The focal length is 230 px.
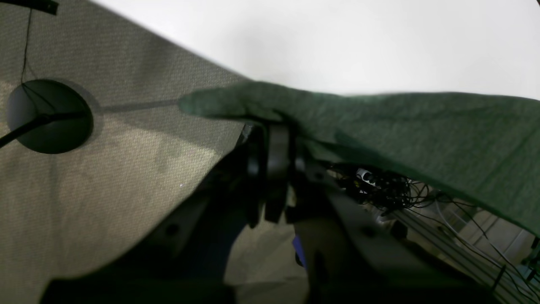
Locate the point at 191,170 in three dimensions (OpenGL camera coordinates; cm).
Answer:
(-32.9, -6.3, -91.2)

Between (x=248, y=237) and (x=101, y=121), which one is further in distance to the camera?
(x=248, y=237)

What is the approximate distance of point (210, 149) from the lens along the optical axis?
2.958ft

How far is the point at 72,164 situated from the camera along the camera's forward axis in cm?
79.0

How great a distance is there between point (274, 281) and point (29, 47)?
4.342 ft

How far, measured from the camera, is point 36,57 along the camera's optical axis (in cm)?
64.5

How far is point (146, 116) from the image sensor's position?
31.34 inches

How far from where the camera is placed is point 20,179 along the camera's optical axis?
75.9cm

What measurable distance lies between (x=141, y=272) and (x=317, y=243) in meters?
0.06

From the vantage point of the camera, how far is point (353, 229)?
0.212ft

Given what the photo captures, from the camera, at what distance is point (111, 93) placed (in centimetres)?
72.7

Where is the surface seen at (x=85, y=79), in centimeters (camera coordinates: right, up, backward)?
(-58.2, 23.0, -69.6)

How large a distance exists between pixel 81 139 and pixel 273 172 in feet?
3.01

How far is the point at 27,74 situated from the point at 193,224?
37.24 inches

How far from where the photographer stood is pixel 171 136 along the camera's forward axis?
845 millimetres

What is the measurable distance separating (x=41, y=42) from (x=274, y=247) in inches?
45.39

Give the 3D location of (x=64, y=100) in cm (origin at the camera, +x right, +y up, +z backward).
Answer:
(-64.4, 16.6, -69.4)

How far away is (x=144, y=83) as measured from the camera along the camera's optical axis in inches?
29.26

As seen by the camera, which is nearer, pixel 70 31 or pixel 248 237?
pixel 70 31

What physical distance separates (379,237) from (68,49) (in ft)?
3.04

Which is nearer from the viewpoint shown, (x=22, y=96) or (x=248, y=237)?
(x=22, y=96)
